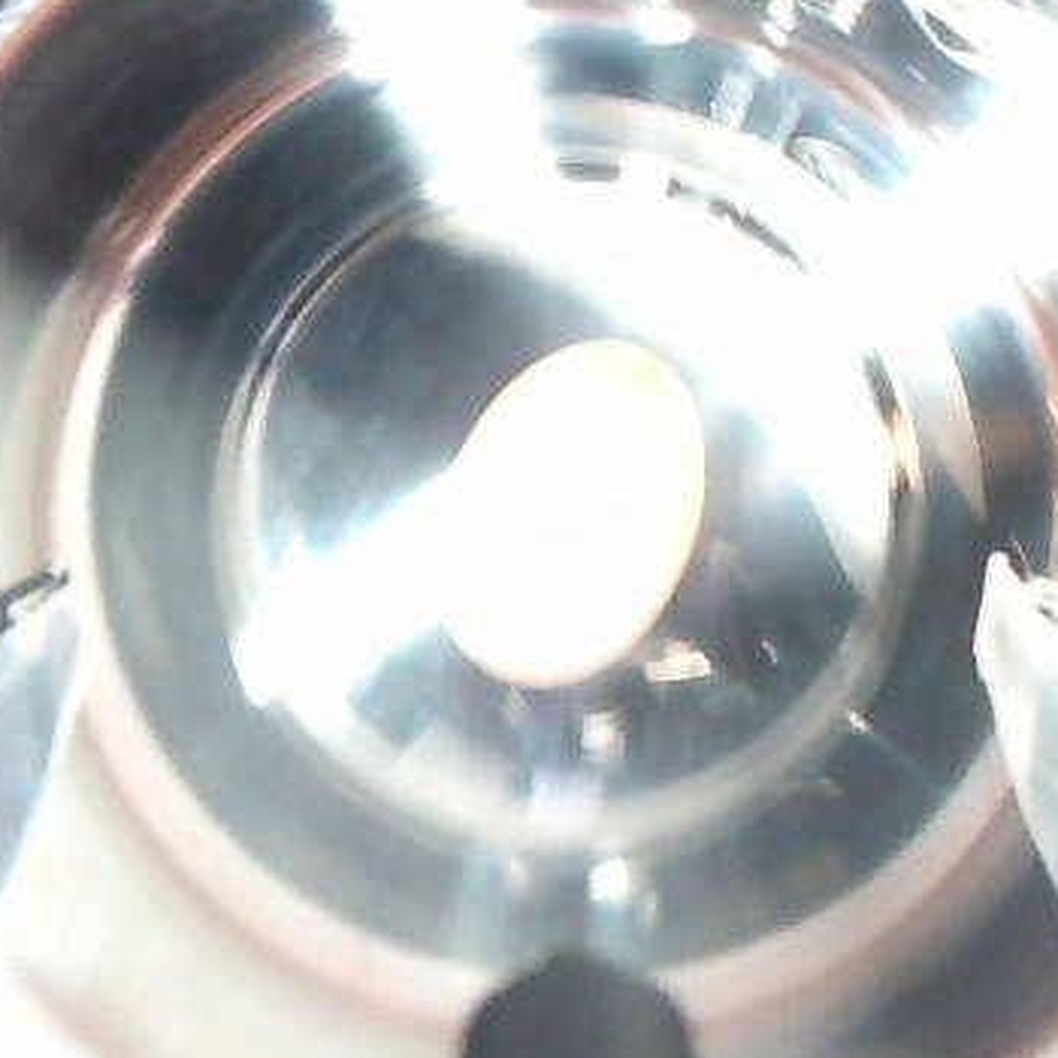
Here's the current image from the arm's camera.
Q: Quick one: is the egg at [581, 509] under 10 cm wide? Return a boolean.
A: True
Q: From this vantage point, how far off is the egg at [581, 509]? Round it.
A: Roughly 28 cm.
